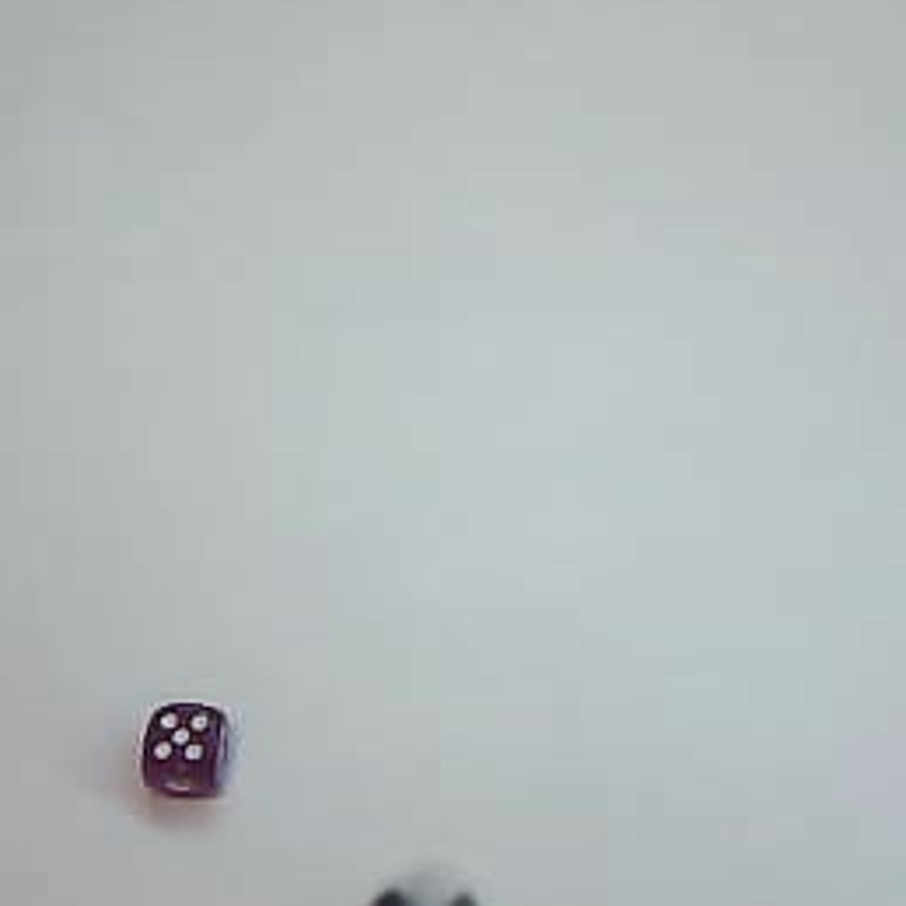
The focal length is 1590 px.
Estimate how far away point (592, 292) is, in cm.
33.4
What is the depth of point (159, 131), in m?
0.353
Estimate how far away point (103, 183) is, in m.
0.343
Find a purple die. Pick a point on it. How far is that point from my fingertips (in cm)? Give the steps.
Where the fingertips would meet: pixel (424, 898), depth ≈ 9.6 cm
Purple die: pixel (180, 746), depth ≈ 25.9 cm
Ahead = object depth − fingertip depth = 25.9 − 9.6 = 16.3 cm
Right of the fingertips ≈ -5.5 cm
Down from the fingertips ≈ 3.9 cm
Distance = √(ahead² + right² + down²) = √(16.3² + (-5.5)² + 3.9²) = 17.6 cm
